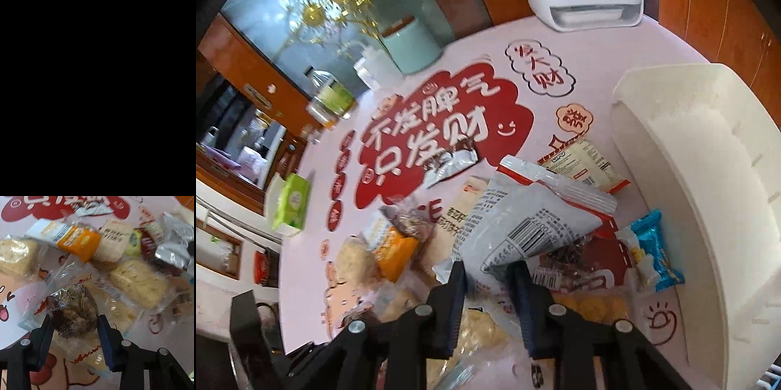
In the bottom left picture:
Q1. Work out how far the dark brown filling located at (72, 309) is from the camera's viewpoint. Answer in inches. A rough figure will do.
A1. It's roughly 4 in from the lens.

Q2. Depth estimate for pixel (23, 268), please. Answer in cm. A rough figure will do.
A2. It's 14 cm away.

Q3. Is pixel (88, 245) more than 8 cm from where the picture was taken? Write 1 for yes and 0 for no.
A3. 1

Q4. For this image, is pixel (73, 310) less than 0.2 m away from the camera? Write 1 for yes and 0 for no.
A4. 1

